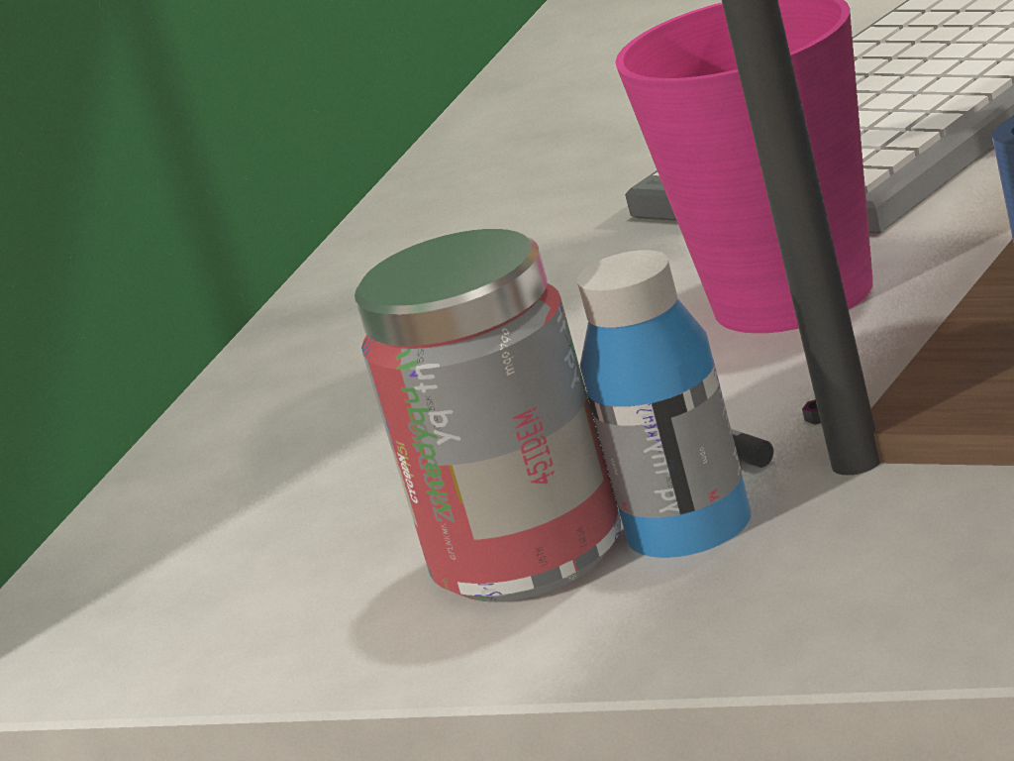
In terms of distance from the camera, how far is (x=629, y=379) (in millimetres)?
908

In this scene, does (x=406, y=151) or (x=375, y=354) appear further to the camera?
(x=406, y=151)

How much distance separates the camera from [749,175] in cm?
104.2

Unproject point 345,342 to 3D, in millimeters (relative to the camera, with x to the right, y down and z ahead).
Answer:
(-67, -16, 1180)

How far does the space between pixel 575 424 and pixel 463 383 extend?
4.5cm

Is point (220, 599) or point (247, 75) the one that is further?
point (247, 75)

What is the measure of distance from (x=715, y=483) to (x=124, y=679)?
20.8 centimetres

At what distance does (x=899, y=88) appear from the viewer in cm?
123.6

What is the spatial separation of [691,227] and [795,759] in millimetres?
283

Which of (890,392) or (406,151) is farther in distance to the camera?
(406,151)

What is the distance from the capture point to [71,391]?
110.0cm

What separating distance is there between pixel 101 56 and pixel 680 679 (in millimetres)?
413

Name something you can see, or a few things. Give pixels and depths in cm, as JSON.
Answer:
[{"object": "jar", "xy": [487, 415], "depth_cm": 90.1}]

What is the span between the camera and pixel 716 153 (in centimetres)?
104.0

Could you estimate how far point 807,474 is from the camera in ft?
3.160

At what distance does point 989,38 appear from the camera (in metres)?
1.266

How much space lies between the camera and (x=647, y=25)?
1473mm

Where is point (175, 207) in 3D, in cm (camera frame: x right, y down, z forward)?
(-13.7, -7.1, 118.2)
